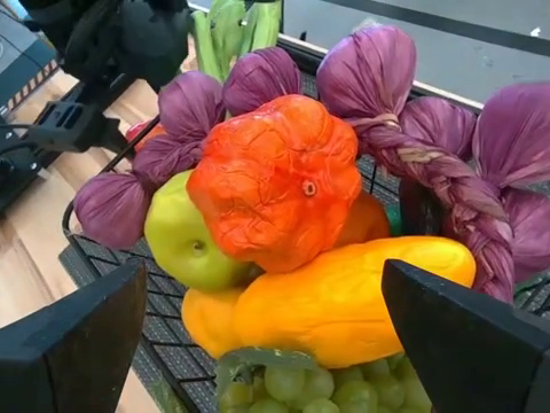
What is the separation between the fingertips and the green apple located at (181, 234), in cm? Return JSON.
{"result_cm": 10.1}
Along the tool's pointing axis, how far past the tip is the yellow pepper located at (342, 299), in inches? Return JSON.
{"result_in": 1.6}
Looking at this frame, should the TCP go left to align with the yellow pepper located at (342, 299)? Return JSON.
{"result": false}
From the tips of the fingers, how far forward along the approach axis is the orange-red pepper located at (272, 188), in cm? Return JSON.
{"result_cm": 4.6}
